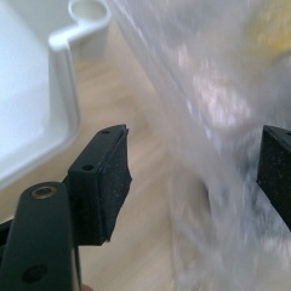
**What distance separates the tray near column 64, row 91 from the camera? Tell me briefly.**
Approximately 0.132 m.

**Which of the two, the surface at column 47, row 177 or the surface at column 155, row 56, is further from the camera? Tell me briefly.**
I'd go with the surface at column 155, row 56.

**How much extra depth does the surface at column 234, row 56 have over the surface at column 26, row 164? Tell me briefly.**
0.087 m more distance.

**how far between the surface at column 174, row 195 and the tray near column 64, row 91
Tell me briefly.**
0.098 m or so.

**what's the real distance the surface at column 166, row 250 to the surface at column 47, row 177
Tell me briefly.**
Around 0.087 m, point to point.

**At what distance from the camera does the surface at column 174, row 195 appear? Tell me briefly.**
It's roughly 0.181 m from the lens.

